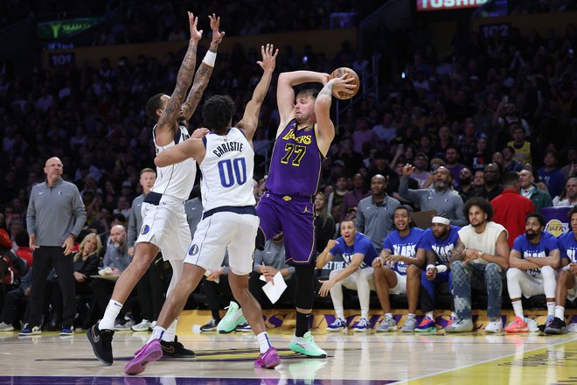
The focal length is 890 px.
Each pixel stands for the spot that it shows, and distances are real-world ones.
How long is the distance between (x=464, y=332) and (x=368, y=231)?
85.9 inches

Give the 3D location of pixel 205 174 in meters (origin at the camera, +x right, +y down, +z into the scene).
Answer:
(-0.63, -0.13, 6.69)

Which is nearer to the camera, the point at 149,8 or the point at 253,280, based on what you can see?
the point at 253,280

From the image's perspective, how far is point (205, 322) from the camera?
12.1m

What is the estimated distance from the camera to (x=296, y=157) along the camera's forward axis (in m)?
7.51

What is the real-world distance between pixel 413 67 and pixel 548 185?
565 centimetres

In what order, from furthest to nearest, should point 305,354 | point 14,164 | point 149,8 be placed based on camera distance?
1. point 149,8
2. point 14,164
3. point 305,354

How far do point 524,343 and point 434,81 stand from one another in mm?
8939

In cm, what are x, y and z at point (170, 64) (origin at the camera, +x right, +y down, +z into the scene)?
(-277, -300, 2091)

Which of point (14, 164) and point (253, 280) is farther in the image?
point (14, 164)

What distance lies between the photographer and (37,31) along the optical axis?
2475cm

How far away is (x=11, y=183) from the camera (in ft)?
59.8

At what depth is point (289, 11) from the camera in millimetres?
21328

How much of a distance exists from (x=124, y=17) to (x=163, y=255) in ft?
57.2

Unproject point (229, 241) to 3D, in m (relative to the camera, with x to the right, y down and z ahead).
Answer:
(-0.44, 0.36, 6.66)

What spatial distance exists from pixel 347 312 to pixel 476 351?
374 cm

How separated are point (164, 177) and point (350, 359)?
2.16 m

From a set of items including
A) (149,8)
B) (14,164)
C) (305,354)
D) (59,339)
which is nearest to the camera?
(305,354)

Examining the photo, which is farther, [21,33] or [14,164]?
[21,33]

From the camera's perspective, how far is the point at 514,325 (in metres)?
10.0

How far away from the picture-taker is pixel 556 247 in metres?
10.3

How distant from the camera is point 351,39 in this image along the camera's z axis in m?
20.1

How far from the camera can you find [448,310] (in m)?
11.0
